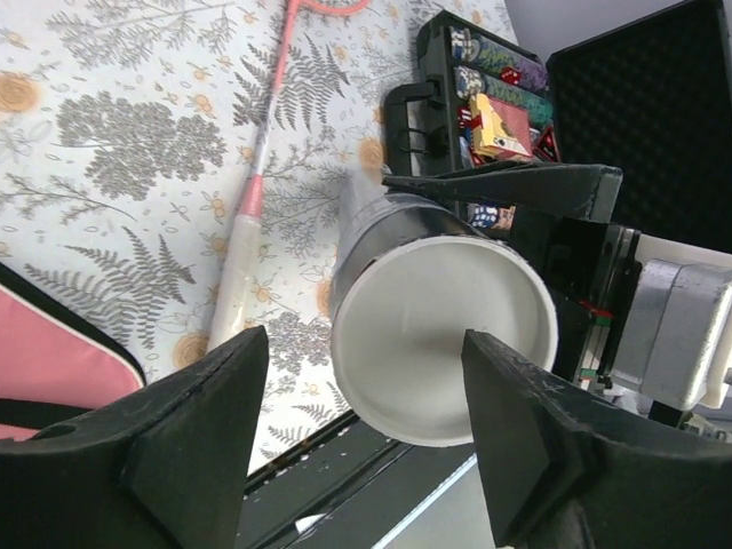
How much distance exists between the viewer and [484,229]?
57.2 cm

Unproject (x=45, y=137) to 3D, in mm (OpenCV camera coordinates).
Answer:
(-241, -103, 370)

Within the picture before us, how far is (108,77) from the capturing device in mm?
402

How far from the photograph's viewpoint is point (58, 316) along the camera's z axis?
345mm

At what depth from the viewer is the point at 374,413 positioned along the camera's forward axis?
151 millimetres

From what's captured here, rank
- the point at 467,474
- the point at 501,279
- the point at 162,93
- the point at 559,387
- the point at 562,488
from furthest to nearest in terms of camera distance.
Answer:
the point at 467,474, the point at 162,93, the point at 501,279, the point at 559,387, the point at 562,488

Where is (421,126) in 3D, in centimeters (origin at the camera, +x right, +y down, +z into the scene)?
(6.6, -17.5, 58.3)

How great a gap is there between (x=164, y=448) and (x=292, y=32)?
0.520 metres

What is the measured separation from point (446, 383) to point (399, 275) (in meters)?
0.039

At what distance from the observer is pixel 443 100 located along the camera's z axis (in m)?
0.568

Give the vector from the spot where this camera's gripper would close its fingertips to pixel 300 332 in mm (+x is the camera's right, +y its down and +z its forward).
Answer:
(-63, 35, 325)

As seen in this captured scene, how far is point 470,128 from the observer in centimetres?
58.1

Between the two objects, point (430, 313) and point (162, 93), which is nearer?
point (430, 313)

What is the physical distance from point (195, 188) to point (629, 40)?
1.906ft

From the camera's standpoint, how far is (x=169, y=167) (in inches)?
16.62

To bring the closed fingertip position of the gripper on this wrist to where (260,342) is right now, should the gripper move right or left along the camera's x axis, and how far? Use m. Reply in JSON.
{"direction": "left", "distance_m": 0.030}

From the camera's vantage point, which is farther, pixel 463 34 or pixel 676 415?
pixel 463 34

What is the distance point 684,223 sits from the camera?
59.0cm

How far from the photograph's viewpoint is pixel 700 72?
0.578 meters

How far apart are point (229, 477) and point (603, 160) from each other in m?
0.679

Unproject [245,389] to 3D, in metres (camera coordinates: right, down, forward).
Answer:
(-0.031, 0.029, 0.125)

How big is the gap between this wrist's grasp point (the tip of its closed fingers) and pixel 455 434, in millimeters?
41

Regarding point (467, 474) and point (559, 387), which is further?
point (467, 474)

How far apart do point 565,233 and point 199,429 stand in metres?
0.194

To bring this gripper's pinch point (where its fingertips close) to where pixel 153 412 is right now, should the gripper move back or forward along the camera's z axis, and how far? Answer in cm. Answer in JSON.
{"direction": "back", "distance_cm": 6.6}

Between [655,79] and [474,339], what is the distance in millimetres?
643

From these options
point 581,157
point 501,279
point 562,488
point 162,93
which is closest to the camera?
point 562,488
